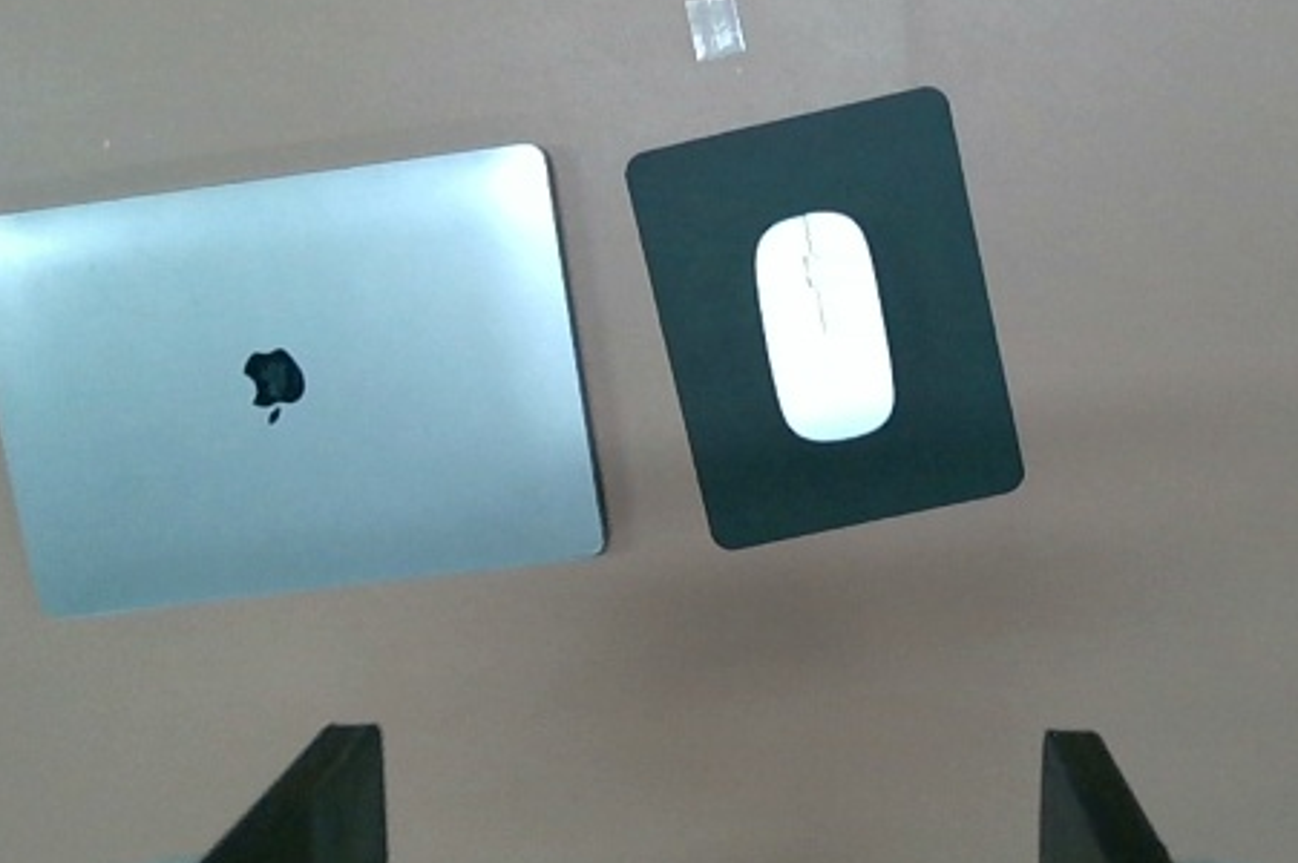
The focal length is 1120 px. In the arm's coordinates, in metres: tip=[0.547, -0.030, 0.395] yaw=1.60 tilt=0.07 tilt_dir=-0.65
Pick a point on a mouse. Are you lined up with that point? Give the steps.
Mouse: pixel (818, 291)
Where the gripper would land: (802, 344)
Error right in the picture ≈ 0.009 m
Error up in the picture ≈ 0.026 m
Picture right, in the arm's axes = (cos(yaw), sin(yaw)) = (cos(1.60), sin(1.60)) = (-0.029, 1.000)
Picture up, in the arm's axes = (-sin(yaw), cos(yaw)) = (-1.000, -0.029)
Move = error right × picture right + error up × picture up = 0.009 × (-0.029, 1.000) + 0.026 × (-1.000, -0.029) = (-0.026, 0.008) m
Target = tip + move = (0.547, -0.030) + (-0.026, 0.008) = (0.521, -0.022) m
Distance to move = √((-0.026)² + 0.008²) = 0.027 m
Lined up (within 0.02 m)? 0.027 ≥ 0.02, so no
